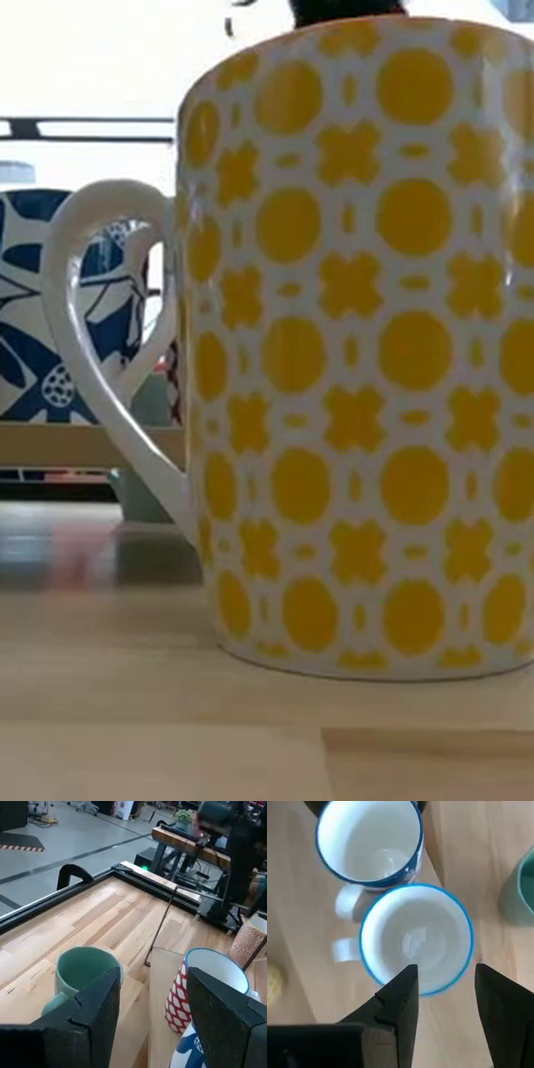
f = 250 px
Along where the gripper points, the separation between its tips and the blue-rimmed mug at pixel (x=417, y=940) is 0.08 metres.
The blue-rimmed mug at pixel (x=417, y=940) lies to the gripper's left.
